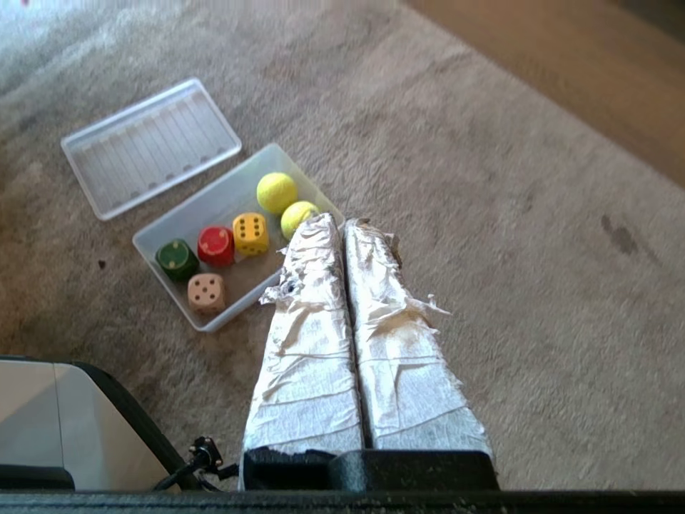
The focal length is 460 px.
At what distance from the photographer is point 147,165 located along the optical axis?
76.1 centimetres

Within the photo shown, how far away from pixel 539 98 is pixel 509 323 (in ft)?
1.453

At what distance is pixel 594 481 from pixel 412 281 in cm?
35.5

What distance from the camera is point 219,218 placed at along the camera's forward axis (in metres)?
0.734

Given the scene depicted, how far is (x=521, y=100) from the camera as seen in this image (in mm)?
882

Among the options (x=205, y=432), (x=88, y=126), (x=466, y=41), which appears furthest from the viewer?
(x=466, y=41)

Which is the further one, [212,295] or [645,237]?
[645,237]

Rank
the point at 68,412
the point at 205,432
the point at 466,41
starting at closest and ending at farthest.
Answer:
the point at 68,412 → the point at 205,432 → the point at 466,41

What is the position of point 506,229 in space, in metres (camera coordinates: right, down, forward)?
(0.266, -0.045, 0.780)

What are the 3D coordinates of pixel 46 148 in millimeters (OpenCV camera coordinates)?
(-522, -192, 760)

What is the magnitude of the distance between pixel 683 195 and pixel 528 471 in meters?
0.549

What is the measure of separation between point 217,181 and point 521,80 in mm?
608

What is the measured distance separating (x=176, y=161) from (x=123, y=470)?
530 mm

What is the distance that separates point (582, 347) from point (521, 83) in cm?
49.4

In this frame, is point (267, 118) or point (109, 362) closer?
point (109, 362)

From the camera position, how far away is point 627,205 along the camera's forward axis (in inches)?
32.27

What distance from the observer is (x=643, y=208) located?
2.696 feet

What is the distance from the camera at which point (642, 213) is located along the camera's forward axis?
818 mm

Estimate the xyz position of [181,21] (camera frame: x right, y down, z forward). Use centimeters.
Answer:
(-32.3, -47.2, 88.8)

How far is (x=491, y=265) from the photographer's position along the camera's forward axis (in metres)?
0.754

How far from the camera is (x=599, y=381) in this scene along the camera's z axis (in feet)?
2.326

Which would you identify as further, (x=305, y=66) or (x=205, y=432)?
(x=305, y=66)

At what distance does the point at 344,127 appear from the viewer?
0.825 metres
